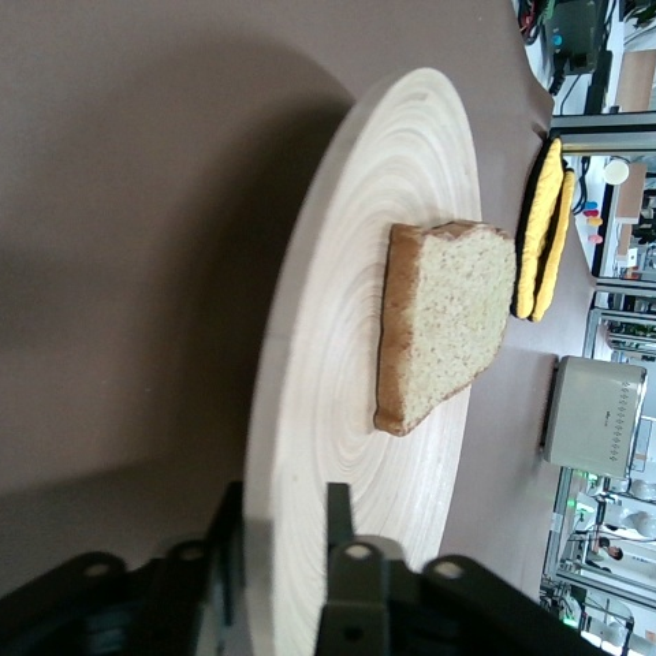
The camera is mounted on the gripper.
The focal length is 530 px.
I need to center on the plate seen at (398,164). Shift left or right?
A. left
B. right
B
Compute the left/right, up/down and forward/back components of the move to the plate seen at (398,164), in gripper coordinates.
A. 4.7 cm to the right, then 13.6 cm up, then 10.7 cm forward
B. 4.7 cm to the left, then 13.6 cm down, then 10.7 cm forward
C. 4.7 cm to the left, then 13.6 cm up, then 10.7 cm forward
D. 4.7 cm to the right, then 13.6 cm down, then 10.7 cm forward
A
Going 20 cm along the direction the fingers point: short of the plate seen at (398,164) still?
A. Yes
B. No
B
